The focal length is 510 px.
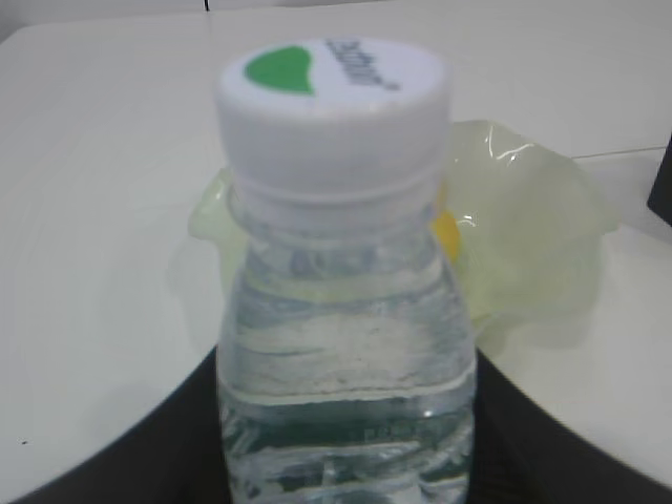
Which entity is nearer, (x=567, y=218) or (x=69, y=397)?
(x=69, y=397)

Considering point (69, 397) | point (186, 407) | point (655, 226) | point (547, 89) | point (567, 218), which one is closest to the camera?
point (186, 407)

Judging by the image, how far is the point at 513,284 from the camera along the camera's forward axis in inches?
11.38

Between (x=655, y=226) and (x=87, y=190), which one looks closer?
(x=655, y=226)

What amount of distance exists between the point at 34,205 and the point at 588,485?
424 millimetres

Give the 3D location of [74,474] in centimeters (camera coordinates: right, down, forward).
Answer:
(-3.4, 3.1, 6.8)

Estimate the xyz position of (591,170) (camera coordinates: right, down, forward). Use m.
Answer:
(0.198, -0.050, 0.405)

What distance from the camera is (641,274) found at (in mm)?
304

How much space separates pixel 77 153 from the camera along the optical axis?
463mm

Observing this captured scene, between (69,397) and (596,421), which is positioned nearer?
(596,421)

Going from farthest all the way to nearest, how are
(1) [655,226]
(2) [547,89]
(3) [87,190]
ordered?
(2) [547,89], (3) [87,190], (1) [655,226]

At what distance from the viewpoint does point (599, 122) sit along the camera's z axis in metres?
0.473

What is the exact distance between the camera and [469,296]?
0.292 metres

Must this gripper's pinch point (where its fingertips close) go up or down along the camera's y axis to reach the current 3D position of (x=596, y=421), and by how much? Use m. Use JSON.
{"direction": "down", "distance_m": 0.050}

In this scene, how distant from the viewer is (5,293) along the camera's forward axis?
0.314 meters

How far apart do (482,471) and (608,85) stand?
558 mm

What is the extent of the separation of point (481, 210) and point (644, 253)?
10.0 centimetres

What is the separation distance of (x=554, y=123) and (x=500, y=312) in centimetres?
27.4

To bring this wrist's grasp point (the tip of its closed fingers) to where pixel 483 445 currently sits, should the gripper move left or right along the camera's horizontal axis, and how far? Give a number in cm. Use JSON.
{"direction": "right", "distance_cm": 2.3}

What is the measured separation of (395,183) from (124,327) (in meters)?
0.189

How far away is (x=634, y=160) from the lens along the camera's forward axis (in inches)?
16.31

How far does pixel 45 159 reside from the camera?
1.494 ft

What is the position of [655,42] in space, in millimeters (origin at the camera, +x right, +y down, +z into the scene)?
(398, -239, 649)

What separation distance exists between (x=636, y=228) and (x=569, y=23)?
500 millimetres

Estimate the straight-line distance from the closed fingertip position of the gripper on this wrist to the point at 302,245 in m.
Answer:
0.197

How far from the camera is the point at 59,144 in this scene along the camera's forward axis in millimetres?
480

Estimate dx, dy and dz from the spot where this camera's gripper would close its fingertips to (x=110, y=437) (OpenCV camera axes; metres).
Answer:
(-0.102, 0.058, 0.111)
